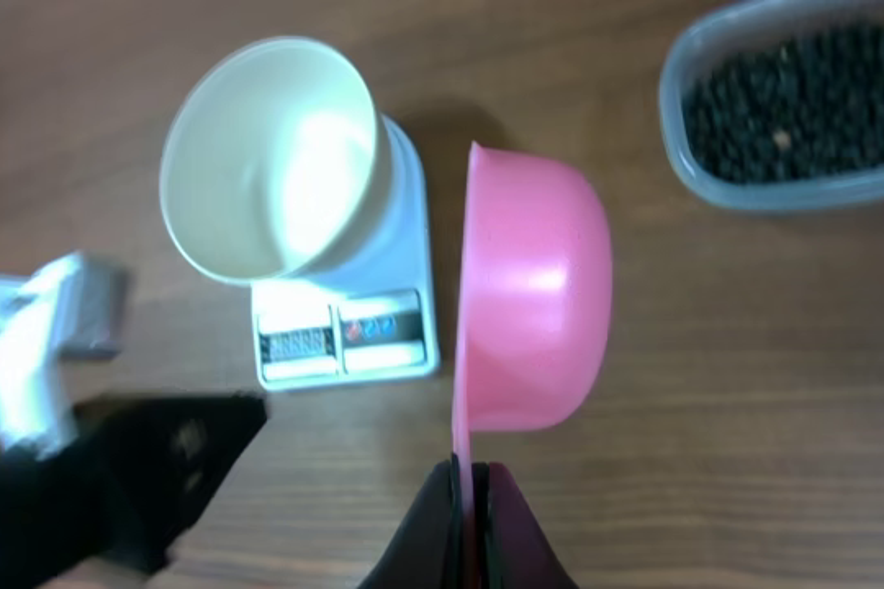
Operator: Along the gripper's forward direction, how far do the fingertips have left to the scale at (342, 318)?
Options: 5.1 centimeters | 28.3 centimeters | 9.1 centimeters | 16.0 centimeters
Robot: 28.3 centimeters
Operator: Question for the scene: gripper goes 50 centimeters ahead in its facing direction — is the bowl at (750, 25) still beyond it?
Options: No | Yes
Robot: No
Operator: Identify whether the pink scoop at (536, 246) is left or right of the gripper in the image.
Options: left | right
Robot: right
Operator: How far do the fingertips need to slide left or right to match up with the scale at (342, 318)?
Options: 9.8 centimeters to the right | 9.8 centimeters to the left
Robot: 9.8 centimeters to the left
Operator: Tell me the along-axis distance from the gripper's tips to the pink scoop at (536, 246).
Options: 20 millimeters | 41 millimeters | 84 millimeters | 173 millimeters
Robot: 20 millimeters
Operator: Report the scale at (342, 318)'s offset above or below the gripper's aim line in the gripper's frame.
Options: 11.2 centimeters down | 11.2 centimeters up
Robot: 11.2 centimeters down
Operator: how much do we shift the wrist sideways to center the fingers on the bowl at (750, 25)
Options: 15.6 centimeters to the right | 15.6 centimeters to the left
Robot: 15.6 centimeters to the right
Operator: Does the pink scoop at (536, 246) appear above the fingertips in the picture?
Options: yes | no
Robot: yes
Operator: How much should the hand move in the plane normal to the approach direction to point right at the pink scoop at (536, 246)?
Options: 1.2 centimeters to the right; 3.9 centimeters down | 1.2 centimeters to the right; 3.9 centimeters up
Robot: 1.2 centimeters to the right; 3.9 centimeters up
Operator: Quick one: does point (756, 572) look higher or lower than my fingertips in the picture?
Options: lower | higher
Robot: lower
